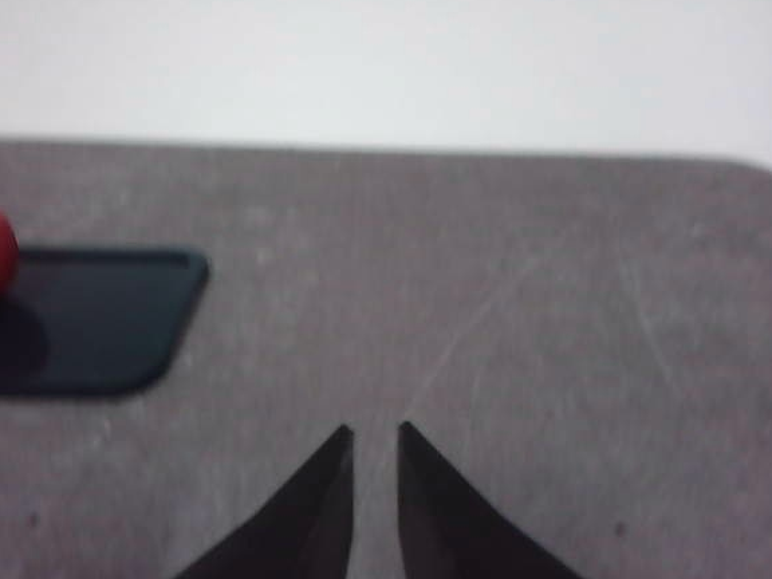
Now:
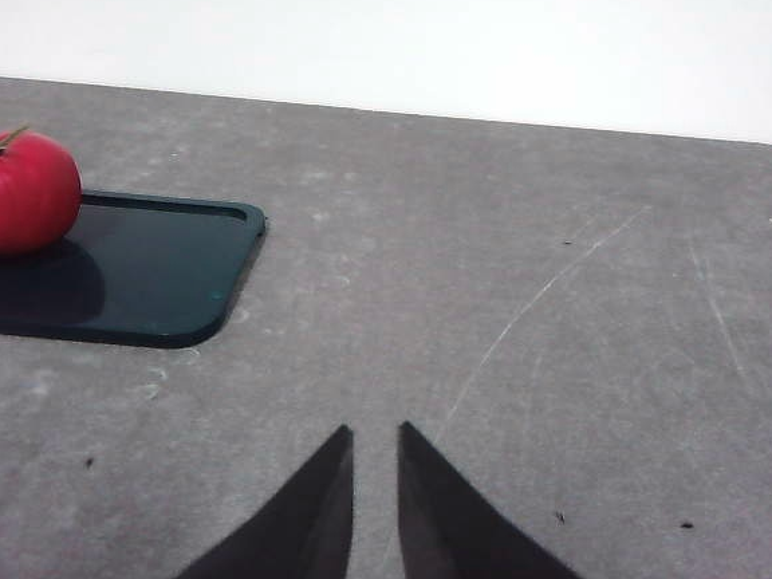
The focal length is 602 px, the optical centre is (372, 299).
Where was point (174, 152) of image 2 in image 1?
[115, 201]
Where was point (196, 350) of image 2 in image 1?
[140, 398]
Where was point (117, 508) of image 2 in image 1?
[62, 565]
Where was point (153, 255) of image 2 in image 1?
[94, 306]
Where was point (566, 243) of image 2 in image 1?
[501, 264]
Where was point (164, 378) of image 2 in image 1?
[107, 429]
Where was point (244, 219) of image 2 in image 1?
[186, 263]
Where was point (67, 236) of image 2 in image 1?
[3, 297]
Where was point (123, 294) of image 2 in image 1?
[65, 348]
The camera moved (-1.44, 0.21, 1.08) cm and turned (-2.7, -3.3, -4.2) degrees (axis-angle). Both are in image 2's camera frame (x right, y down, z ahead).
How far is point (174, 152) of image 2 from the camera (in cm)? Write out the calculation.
Match in image 1: (115, 201)
Lens distortion: small
With the camera's turn undone = (115, 201) rotated by (2.7, 3.3, 4.2) degrees = (162, 157)
Disparity in x = 162 - 174 = -12 px
Pixels from centre = 162 - 372 = -210 px
Depth = (focal length * move right - pixels from centre * move ahead) / disparity = (602 * (-1.44) - (-210) * 1.08) / (-12) = (-866.88 - (-226.8)) / (-12) = -640.08 / (-12) = 53.3 cm
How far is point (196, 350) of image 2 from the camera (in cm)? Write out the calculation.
Match in image 1: (140, 398)
Lens distortion: small
With the camera's turn undone = (140, 398) rotated by (2.7, 3.3, 4.2) degrees = (175, 352)
Disparity in x = 175 - 196 = -21 px
Pixels from centre = 175 - 372 = -197 px
Depth = (focal length * move right - pixels from centre * move ahead) / disparity = (602 * (-1.44) - (-197) * 1.08) / (-21) = (-866.88 - (-212.76)) / (-21) = -654.12 / (-21) = 31.1 cm
